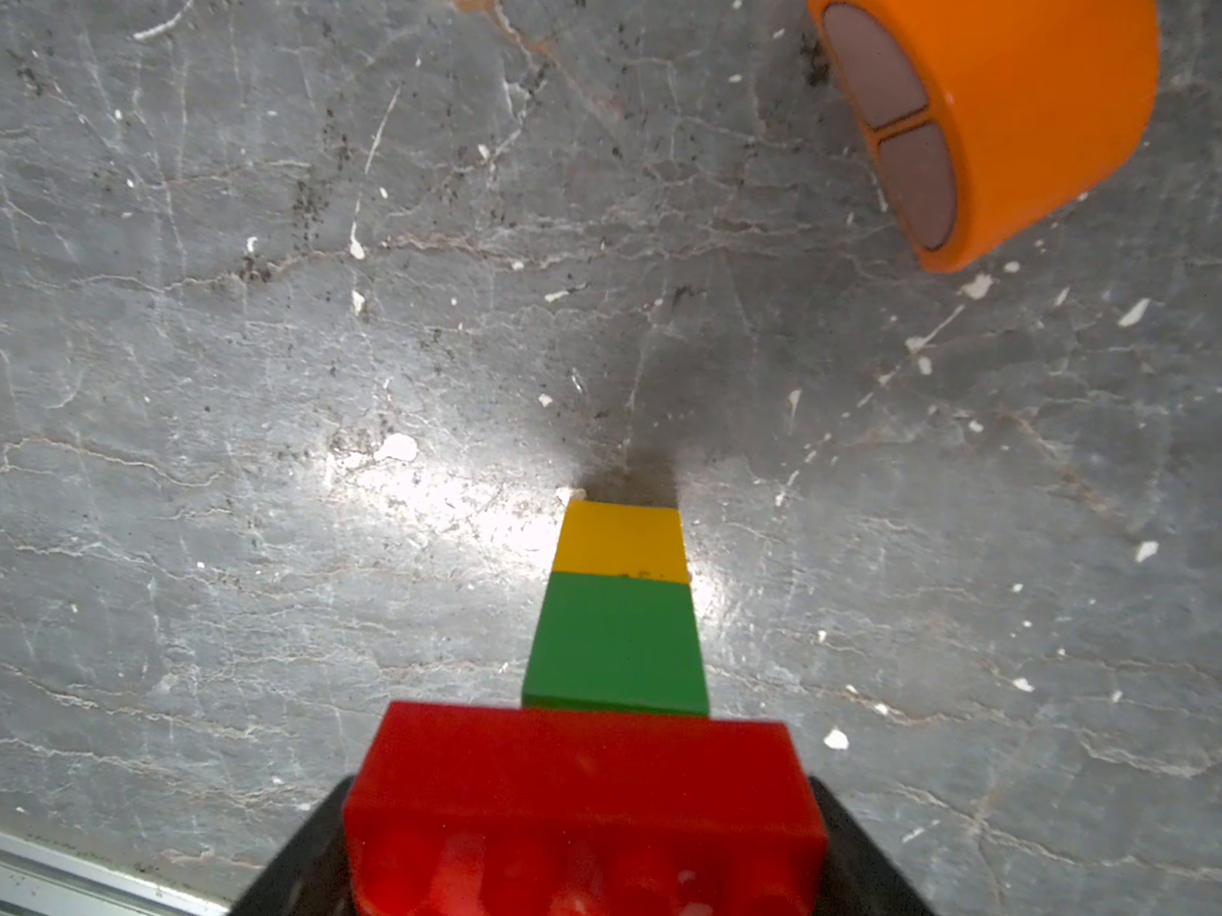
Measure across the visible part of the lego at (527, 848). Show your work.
Physical size: about 6.3 cm
Endpoints: (348, 848), (824, 848)
Size in the image = 824 - 348 = 476 px
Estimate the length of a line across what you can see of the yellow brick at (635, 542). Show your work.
Physical size: about 3.1 cm
Endpoints: (561, 535), (683, 547)
Size in the image = sqrt((683 - 561)^2 + (547 - 535)^2) = 123 px
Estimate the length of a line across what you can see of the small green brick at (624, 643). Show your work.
Physical size: about 3.1 cm
Endpoints: (535, 639), (698, 647)
Size in the image = sqrt((698 - 535)^2 + (647 - 639)^2) = 163 px
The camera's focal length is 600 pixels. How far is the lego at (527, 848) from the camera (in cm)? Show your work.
Distance = focal length * physical size / size in the image = 600 * 6.3 / 476 = 7.9 cm
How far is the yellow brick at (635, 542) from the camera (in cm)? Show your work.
Distance = focal length * physical size / size in the image = 600 * 3.1 / 123 = 15.1 cm
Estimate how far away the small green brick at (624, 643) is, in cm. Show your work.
Distance = focal length * physical size / size in the image = 600 * 3.1 / 163 = 11.4 cm
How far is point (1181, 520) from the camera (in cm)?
15.8
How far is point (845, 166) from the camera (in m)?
0.138
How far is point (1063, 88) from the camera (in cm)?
10.0
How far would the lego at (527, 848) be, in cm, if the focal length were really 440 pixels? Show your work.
Distance = focal length * physical size / size in the image = 440 * 6.3 / 476 = 5.8 cm
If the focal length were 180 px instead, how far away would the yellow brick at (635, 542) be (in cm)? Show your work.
Distance = focal length * physical size / size in the image = 180 * 3.1 / 123 = 4.5 cm
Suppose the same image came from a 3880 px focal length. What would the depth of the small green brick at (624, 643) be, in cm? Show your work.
Distance = focal length * physical size / size in the image = 3880 * 3.1 / 163 = 73.8 cm
